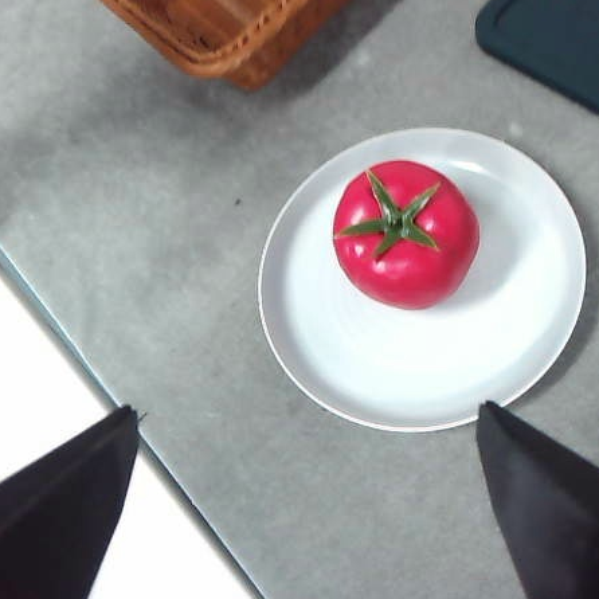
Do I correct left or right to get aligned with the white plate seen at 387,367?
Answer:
Right
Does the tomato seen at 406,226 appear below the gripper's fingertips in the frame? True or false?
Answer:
False
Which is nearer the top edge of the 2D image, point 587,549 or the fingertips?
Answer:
The fingertips
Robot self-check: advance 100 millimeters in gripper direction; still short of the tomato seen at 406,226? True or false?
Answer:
True
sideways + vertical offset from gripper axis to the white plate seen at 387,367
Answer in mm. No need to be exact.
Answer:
45 millimeters right and 100 millimeters down
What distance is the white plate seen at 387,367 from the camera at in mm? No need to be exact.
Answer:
344 millimeters
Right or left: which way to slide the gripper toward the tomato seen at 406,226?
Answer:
Right
